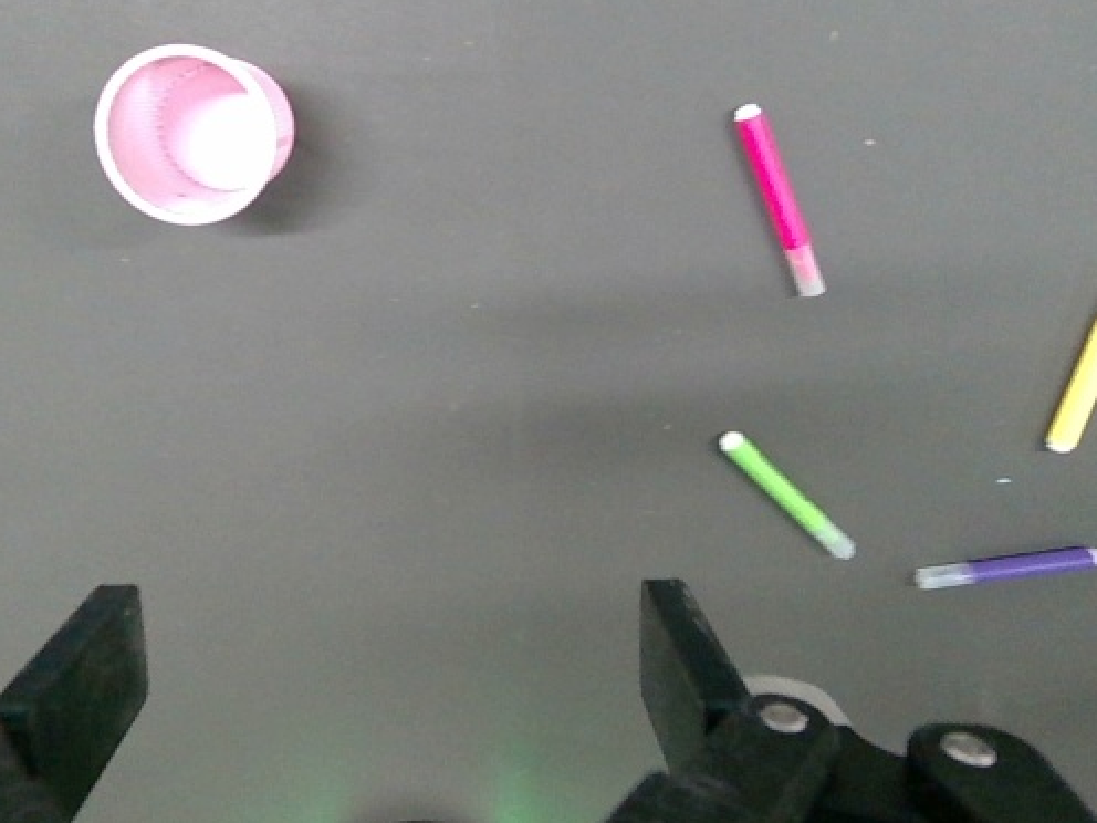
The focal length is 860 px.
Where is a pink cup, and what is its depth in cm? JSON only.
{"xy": [193, 127], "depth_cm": 52.1}
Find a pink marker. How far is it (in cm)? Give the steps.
Pixel: (759, 140)
Opposite edges: (745, 105), (816, 296)
Span in pixels = sqrt((816 - 745)^2 + (296 - 105)^2) = 204 px
Real span ≈ 13.5 cm
Distance = focal length * real span / span in pixels = 860 * 13.5 / 204 = 56.9 cm
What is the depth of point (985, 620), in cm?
64.2
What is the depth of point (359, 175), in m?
0.537
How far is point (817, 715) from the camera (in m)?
0.105
